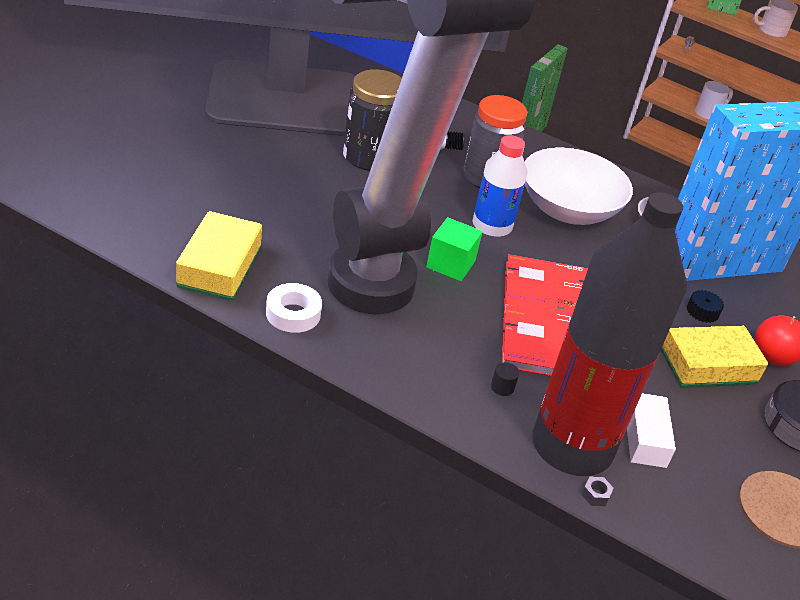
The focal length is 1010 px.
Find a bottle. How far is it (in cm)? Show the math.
Pixel: (612, 342)
Endpoints: (571, 317), (661, 348)
Span in the image = sqrt((661 - 571)^2 + (348 - 317)^2) = 95 px
Real span: about 8.6 cm
Depth = focal length * real span / span in the image = 1010 * 8.6 / 95 = 91.4 cm
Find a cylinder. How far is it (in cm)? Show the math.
Pixel: (505, 379)
Endpoints: (500, 394), (509, 363)
Span in the image = sqrt((509 - 500)^2 + (394 - 363)^2) = 32 px
Real span: about 3.4 cm
Depth = focal length * real span / span in the image = 1010 * 3.4 / 32 = 107.3 cm
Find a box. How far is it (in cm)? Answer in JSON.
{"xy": [651, 432], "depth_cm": 104.3}
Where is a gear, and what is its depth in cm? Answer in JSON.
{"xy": [705, 306], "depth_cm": 123.2}
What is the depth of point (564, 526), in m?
1.004
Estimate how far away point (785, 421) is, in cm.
108.5
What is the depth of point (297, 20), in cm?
140.4
